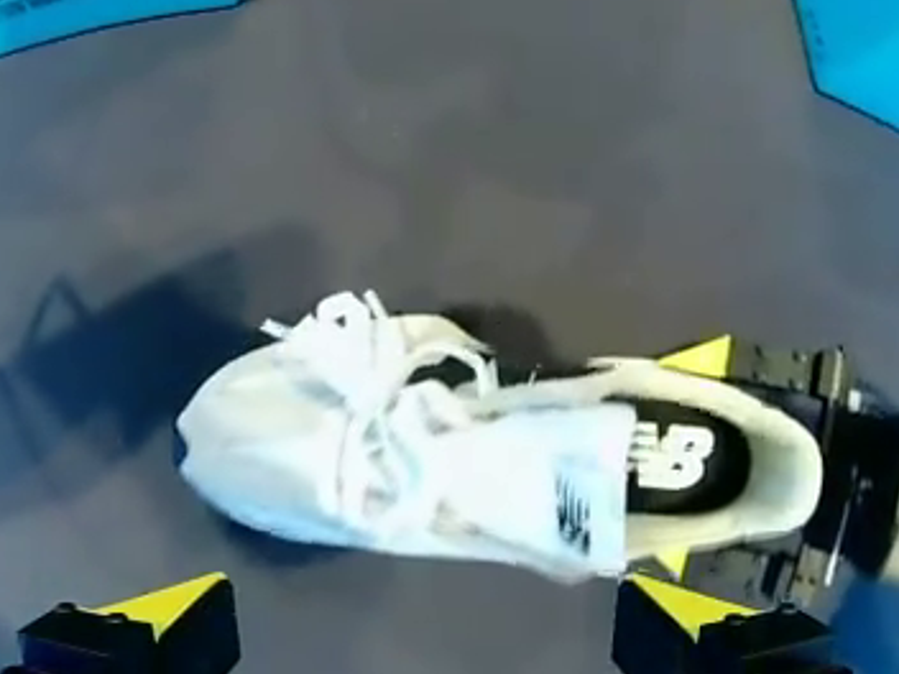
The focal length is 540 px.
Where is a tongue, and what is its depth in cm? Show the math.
Position in the image: (532, 476)
Endpoints: (535, 409), (535, 555)
Apparent size = 555 - 409 = 146 px
True size ≈ 4.8 cm
Distance = focal length × true size / apparent size = 540 × 4.8 / 146 = 17.8 cm
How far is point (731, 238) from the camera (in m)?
0.28
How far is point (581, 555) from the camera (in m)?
0.16
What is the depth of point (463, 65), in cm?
27.9
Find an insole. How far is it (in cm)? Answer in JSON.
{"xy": [693, 455], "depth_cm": 24.4}
